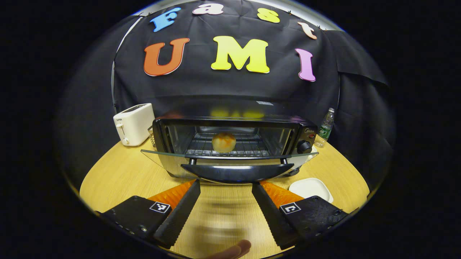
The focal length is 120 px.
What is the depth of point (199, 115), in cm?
18.1
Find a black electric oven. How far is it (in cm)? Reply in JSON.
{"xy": [234, 124], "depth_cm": 16.8}
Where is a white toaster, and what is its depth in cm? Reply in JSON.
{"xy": [134, 123], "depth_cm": 32.1}
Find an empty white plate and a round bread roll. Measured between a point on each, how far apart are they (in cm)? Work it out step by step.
Empty white plate: pixel (309, 187), depth ≈ 21.8 cm
Round bread roll: pixel (224, 142), depth ≈ 28.0 cm
Difference across the image ≈ 27.1 cm
Depth difference = 28.0 - 21.8 = 6.2 cm
Straight-line distance = √(difference across the image² + depth difference²) = √(27.1² + 6.2²) = 27.8 cm
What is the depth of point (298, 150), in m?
0.195
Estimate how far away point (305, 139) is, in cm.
18.3
